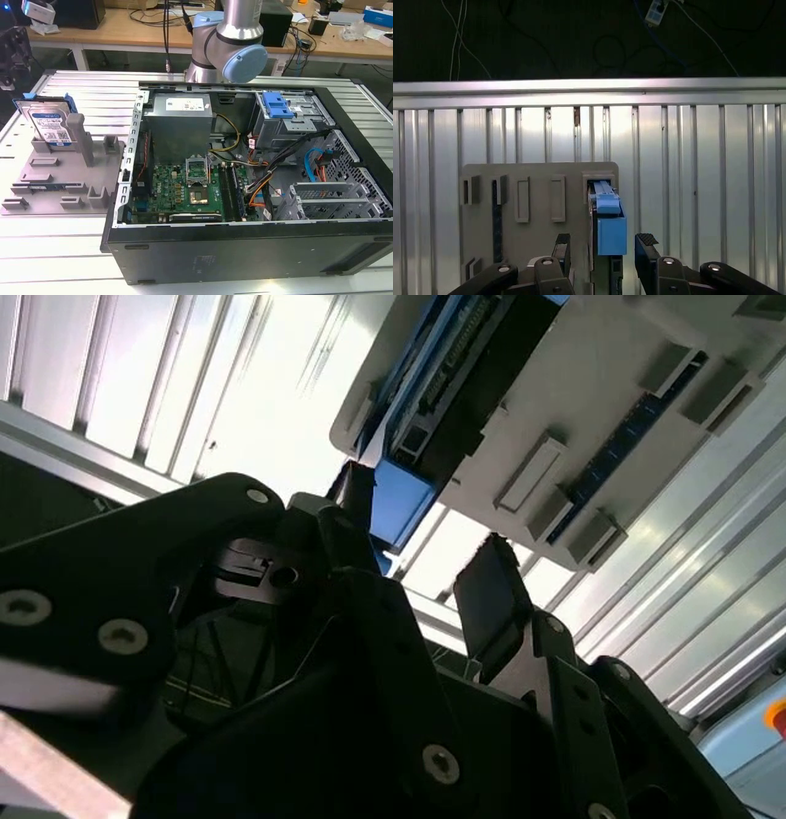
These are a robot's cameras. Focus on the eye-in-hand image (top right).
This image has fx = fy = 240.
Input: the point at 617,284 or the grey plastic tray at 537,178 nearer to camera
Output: The point at 617,284
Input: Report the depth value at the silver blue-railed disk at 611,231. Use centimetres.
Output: About 16.9 cm
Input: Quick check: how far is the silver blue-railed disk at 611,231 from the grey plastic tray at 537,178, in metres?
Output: About 0.171 m
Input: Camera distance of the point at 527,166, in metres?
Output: About 0.319 m
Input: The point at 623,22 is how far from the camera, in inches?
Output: About 43.9 in
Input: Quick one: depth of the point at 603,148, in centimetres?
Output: About 32.8 cm
